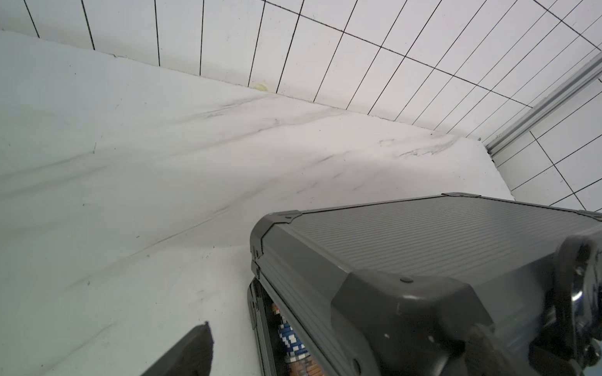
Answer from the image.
the surface at (476, 335) z-depth = 2.9 inches
the surface at (179, 18) z-depth = 15.1 inches
the surface at (487, 353) z-depth = 2.6 inches
the surface at (192, 192) z-depth = 13.3 inches
the surface at (59, 255) z-depth = 10.4 inches
the surface at (289, 79) z-depth = 18.8 inches
